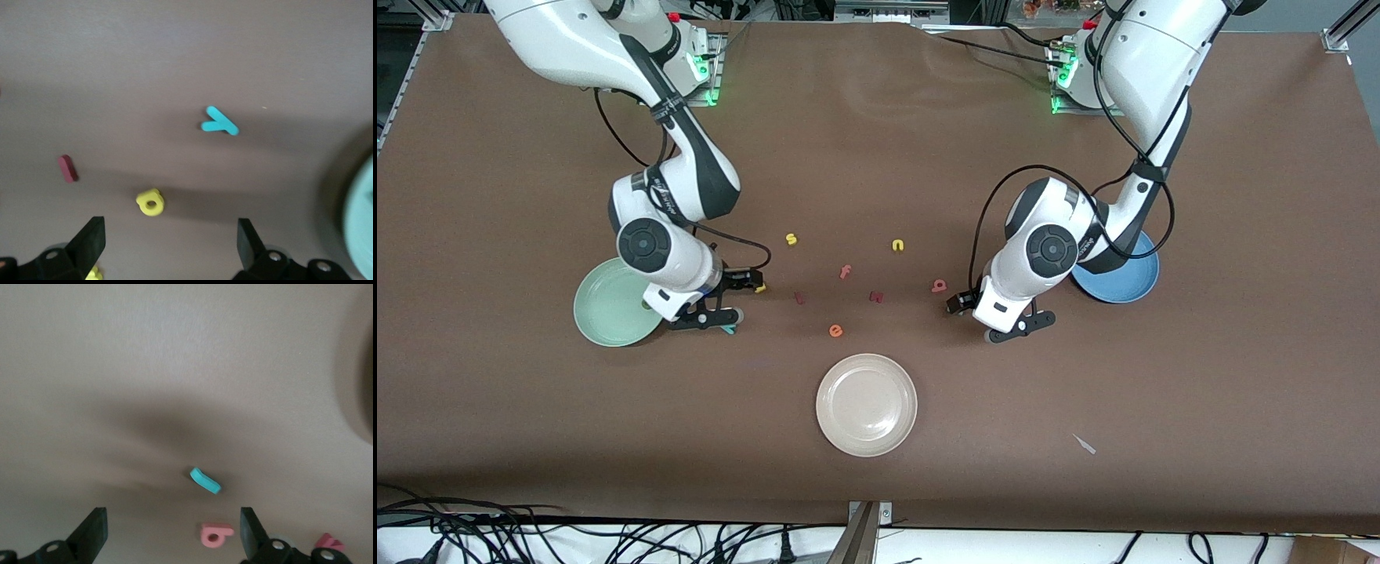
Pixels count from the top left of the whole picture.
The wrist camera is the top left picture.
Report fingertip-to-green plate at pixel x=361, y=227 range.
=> The distance from the fingertips to the green plate at pixel x=361, y=227 is 19.4 centimetres.
